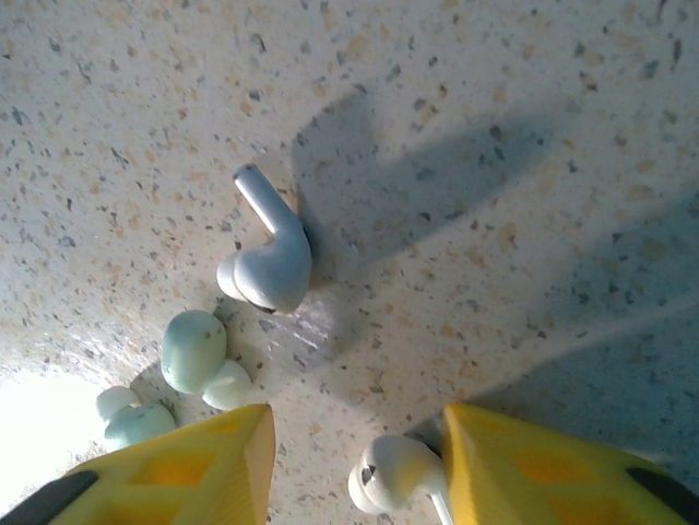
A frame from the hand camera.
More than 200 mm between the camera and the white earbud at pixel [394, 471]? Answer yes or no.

No.

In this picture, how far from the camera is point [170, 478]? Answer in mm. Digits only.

72

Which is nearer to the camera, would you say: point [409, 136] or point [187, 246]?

point [409, 136]

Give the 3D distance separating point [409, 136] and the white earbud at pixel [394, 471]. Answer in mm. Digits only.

69

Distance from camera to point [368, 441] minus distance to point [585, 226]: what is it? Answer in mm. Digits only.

28

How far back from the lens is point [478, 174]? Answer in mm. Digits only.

81

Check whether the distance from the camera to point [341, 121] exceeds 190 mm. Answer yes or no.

No.

